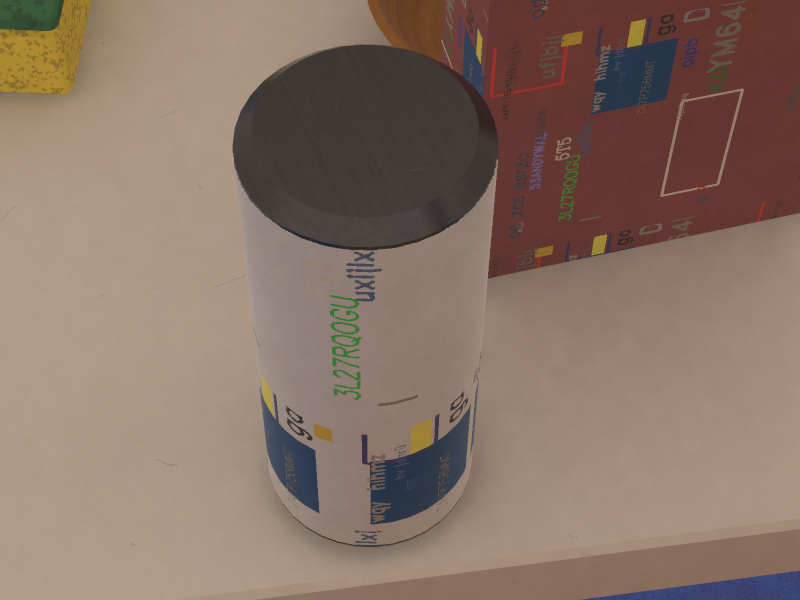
distance from the can seen at [367, 283] to point [259, 479] is roughly 12.4 centimeters
Looking through the camera, the can seen at [367, 283] is about 32.6 centimeters away.
Looking through the camera, point [386, 65] is about 33.8 centimeters away.
Point [286, 262] appears at a camera distance of 32.9 centimeters.
Relative to the camera, point [566, 92] sits at a depth of 41.4 centimeters.
Given point [259, 479] and point [384, 107], the farther one from the lens is point [259, 479].
